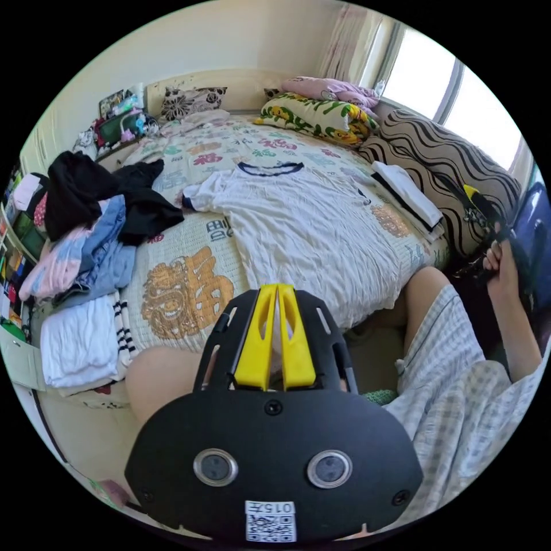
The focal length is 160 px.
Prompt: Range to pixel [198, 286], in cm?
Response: It's roughly 31.8cm from the lens.

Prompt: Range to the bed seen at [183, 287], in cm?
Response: It's roughly 31.2cm from the lens.

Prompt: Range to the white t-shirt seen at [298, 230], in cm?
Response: It's roughly 41.5cm from the lens.

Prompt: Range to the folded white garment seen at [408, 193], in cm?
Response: It's roughly 54.5cm from the lens.

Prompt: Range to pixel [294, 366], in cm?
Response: It's roughly 6.6cm from the lens.

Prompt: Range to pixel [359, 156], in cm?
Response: It's roughly 95.3cm from the lens.

